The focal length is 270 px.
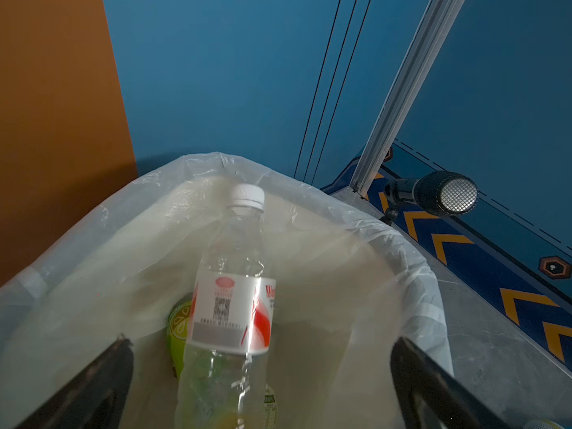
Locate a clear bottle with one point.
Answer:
[233,313]

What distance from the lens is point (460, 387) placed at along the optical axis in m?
0.077

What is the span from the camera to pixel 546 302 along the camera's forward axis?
591 millimetres

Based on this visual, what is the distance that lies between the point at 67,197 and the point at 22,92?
123 millimetres

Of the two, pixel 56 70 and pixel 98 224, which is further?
pixel 56 70

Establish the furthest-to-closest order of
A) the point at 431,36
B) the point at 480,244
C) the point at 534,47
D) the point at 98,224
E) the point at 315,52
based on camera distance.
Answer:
the point at 480,244 > the point at 431,36 > the point at 534,47 > the point at 315,52 > the point at 98,224

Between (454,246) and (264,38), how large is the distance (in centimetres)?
62.2

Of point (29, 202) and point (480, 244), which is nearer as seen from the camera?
point (29, 202)

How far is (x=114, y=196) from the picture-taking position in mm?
201

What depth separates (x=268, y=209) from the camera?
0.274 m

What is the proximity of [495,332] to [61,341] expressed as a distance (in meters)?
0.686

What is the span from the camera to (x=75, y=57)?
0.233 m

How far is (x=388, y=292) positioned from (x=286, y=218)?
0.108m

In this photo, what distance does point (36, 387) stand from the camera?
147mm

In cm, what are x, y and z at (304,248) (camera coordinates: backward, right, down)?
(-28.4, 1.8, 3.2)

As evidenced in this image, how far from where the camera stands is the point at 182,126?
1.153 feet

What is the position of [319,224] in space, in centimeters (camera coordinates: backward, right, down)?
(-26.2, 3.0, 0.8)

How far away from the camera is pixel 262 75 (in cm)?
38.4

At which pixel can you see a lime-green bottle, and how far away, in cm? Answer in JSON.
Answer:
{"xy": [178, 322], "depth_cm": 31.5}
